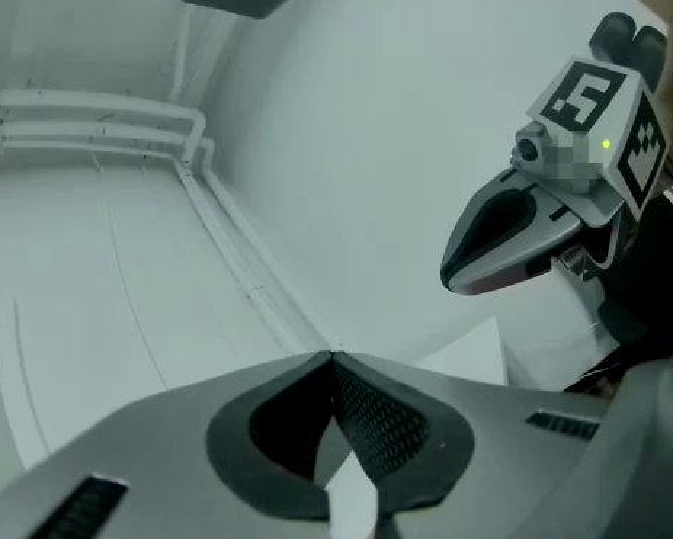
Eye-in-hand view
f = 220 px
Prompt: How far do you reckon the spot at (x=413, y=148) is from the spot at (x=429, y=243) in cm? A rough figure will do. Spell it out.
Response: Forty-six centimetres

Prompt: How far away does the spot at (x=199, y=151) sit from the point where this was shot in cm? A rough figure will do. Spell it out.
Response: One hundred thirty-seven centimetres

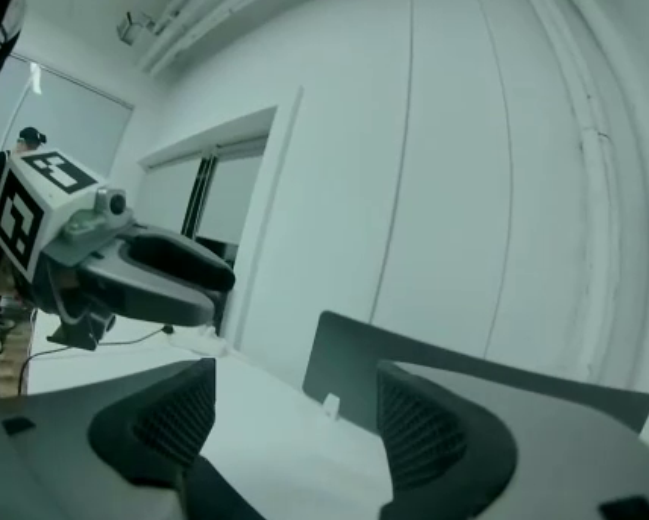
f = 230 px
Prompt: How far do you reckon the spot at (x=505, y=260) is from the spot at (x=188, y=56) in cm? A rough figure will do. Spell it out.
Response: Three hundred thirty-four centimetres

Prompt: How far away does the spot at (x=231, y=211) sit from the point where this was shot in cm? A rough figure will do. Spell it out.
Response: One hundred twenty-six centimetres

